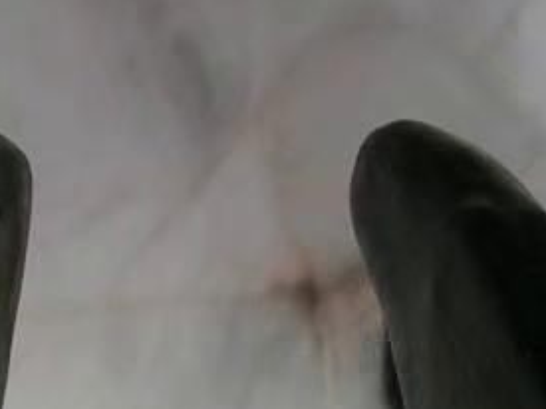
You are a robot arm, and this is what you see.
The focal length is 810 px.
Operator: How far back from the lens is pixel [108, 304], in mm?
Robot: approx. 683 mm
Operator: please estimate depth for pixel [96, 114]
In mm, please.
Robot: approx. 681 mm
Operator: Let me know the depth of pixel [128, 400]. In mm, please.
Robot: approx. 685 mm
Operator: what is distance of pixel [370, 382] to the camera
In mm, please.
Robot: approx. 687 mm
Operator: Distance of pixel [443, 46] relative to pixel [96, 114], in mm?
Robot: approx. 296 mm
